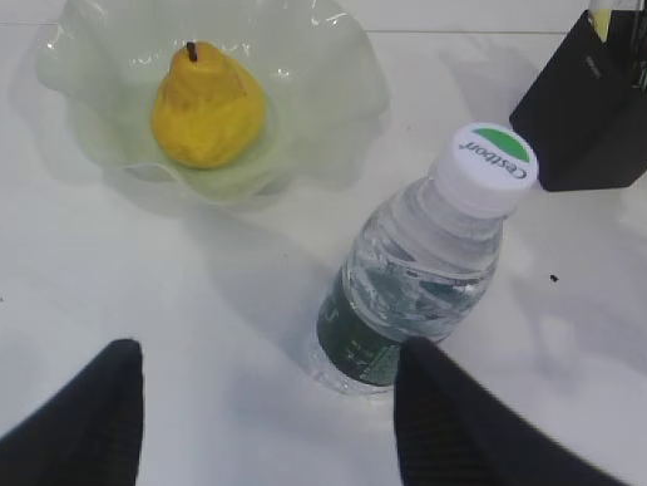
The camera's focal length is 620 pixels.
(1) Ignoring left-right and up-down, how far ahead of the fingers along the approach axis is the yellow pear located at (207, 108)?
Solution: 10.3 inches more.
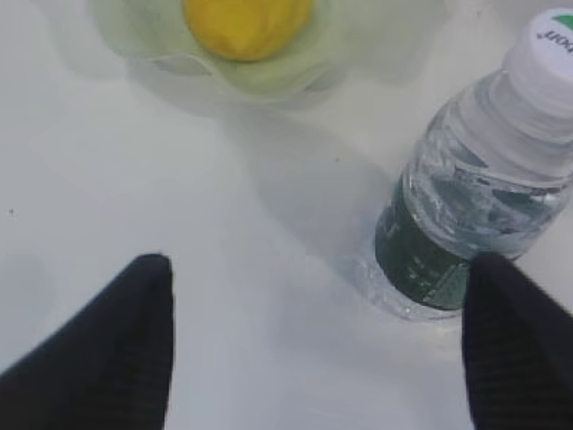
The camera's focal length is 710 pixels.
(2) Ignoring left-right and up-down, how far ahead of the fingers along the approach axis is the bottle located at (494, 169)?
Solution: 4.8 inches more.
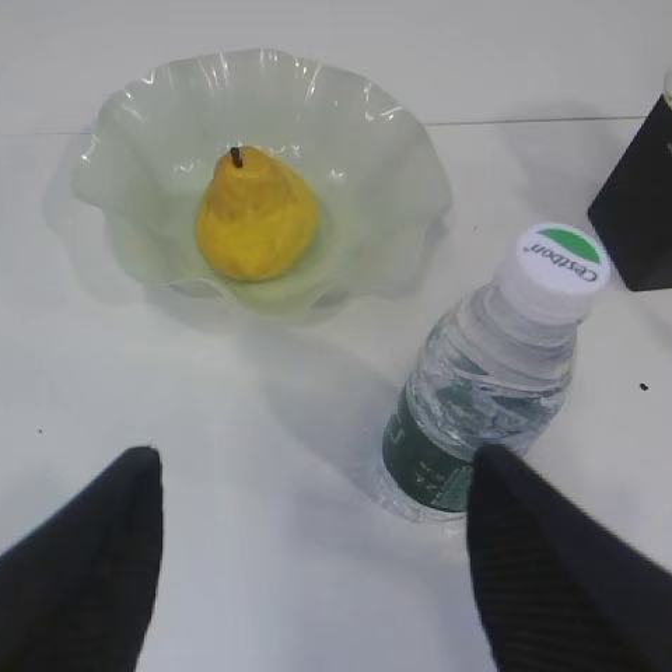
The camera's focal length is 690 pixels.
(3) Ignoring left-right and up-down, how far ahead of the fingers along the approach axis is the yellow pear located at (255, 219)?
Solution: 10.6 inches more.
